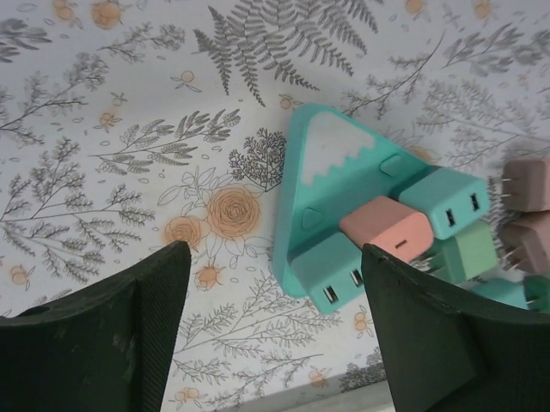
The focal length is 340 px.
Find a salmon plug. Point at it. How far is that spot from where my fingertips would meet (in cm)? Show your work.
Where the fingertips would meet: at (274, 249), depth ~ 14.9 cm
Salmon plug: at (387, 230), depth ~ 19.5 cm
Forward = object depth - fingertip depth = 19.5 - 14.9 = 4.6 cm
Right of the fingertips ~ 6.6 cm
Down from the fingertips ~ -0.5 cm
Total distance = sqrt(forward**2 + right**2 + down**2) = sqrt(4.6**2 + 6.6**2 + (-0.5)**2) = 8.1 cm
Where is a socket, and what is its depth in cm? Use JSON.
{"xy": [331, 184], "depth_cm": 22.3}
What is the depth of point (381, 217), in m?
0.208
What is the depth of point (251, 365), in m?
0.279
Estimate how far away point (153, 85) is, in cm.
23.9
